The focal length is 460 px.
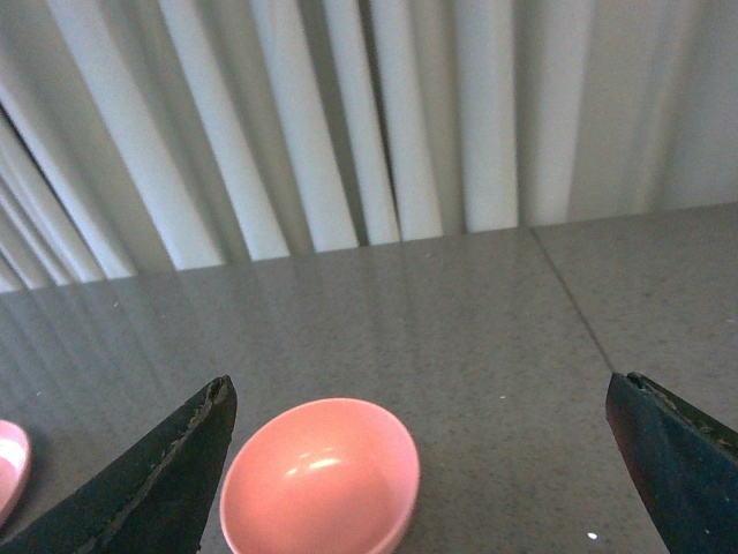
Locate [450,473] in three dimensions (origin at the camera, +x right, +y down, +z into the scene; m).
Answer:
(0.061, 0.145, 0.347)

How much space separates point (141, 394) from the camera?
0.480 meters

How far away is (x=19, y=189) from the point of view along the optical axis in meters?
0.626

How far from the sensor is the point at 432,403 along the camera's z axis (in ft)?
1.338

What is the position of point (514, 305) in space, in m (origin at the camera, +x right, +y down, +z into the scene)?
(0.160, 0.025, 0.505)

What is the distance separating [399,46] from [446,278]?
0.275 meters

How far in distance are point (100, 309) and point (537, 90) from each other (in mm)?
649

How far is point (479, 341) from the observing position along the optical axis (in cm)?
46.6

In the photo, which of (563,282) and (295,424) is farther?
(563,282)

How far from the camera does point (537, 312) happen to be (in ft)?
1.601

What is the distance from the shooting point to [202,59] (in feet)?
1.763

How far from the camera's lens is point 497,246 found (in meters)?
0.610

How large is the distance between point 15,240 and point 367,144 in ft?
1.815

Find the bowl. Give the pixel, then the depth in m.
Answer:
(347,439), 0.366 m

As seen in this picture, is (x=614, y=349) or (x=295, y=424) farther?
(x=614, y=349)

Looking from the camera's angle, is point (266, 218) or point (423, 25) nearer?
point (423, 25)

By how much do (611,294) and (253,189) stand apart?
18.42 inches

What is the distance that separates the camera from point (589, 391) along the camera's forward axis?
0.390 m
